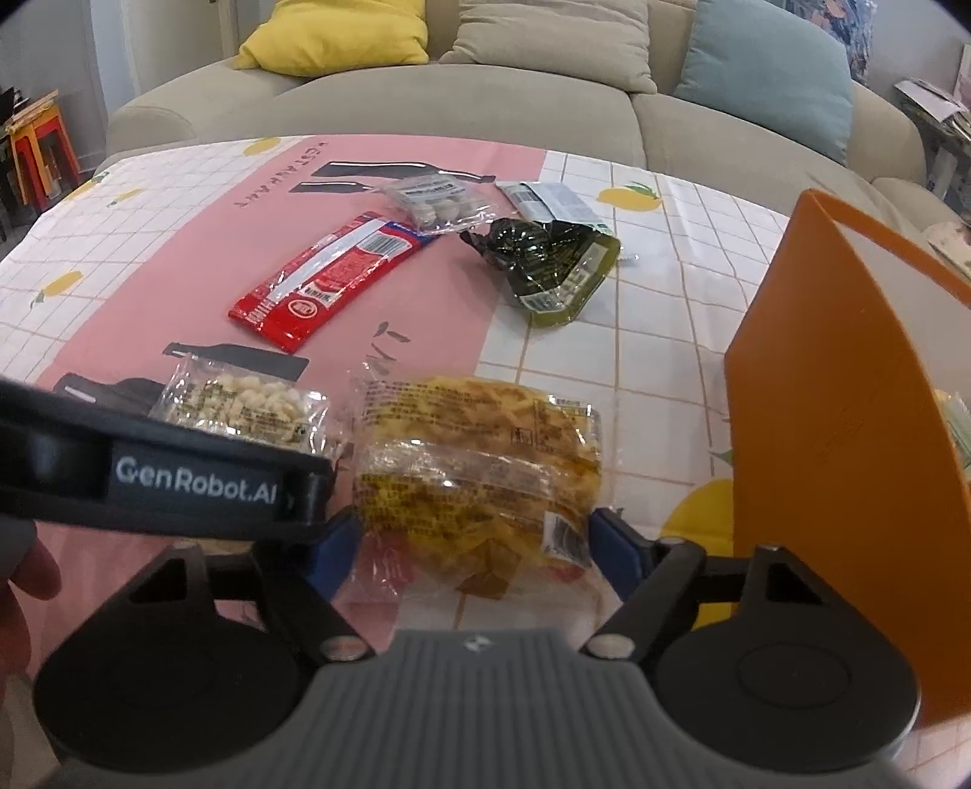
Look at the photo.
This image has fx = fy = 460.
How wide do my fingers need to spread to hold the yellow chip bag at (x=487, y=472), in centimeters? ~7.0 centimeters
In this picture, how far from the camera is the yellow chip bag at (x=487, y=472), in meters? ~0.125 meters
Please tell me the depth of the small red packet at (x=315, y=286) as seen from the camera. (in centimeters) ~24.6 centimeters
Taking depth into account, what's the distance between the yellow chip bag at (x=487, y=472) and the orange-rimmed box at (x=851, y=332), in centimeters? ~12.7 centimeters
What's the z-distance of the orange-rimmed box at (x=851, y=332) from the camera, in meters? ~0.110 meters
